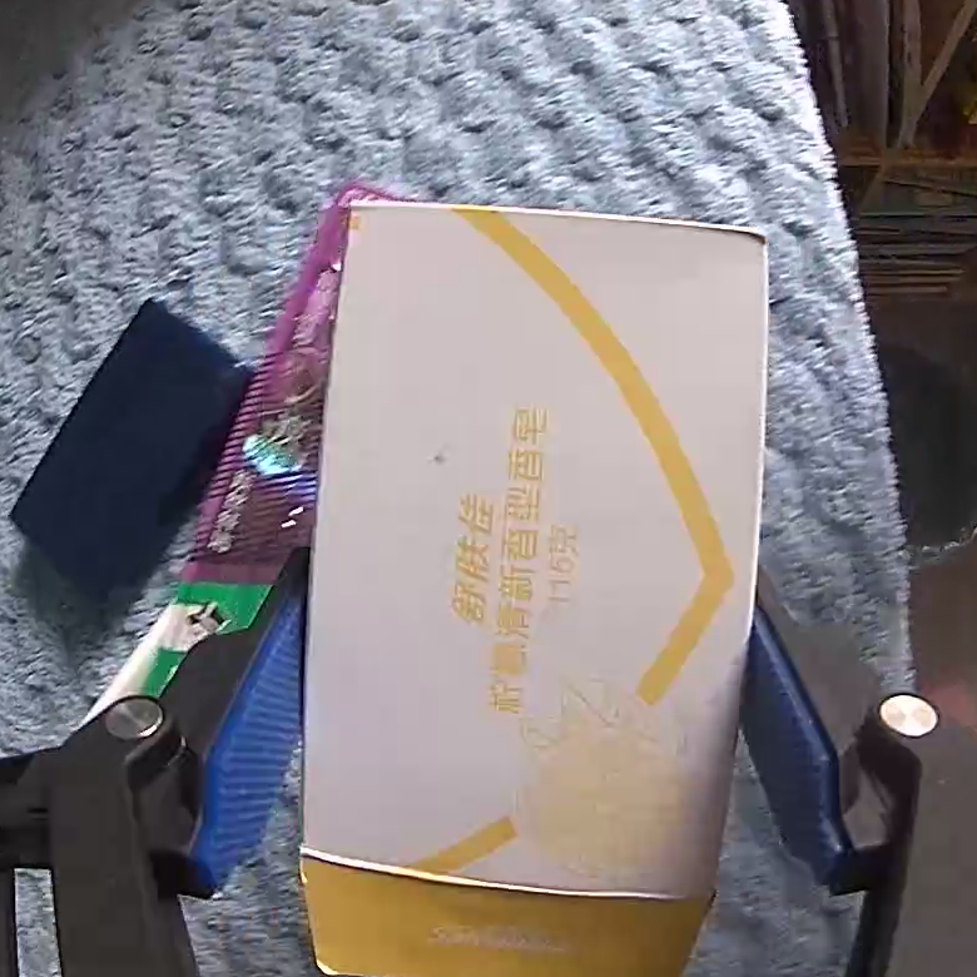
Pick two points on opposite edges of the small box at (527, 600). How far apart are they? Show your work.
Real span: about 6.3 cm
Edge pixels: (312, 583), (750, 618)
Apparent span = sqrt((750 - 312)^2 + (618 - 583)^2) = 439 px
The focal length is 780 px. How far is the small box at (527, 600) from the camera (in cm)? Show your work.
Distance from the camera = focal length * real span / apparent span = 780 * 6.3 / 439 = 11.2 cm
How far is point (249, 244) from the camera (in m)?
0.26
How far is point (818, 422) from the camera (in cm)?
22.8
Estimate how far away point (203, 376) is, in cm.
22.1
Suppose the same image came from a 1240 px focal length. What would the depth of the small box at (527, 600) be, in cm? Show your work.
Distance from the camera = focal length * real span / apparent span = 1240 * 6.3 / 439 = 17.8 cm
